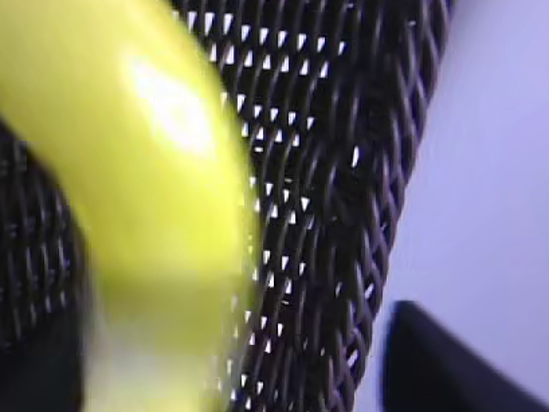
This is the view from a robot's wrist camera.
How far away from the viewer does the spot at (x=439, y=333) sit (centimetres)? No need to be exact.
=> ~11 centimetres
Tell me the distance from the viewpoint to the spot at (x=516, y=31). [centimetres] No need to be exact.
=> ~29 centimetres
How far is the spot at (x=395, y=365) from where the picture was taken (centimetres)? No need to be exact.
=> ~12 centimetres
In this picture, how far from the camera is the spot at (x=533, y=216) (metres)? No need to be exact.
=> ~0.32 metres
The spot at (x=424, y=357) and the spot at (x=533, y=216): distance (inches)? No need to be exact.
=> ~9 inches
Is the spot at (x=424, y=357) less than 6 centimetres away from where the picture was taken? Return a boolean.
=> false
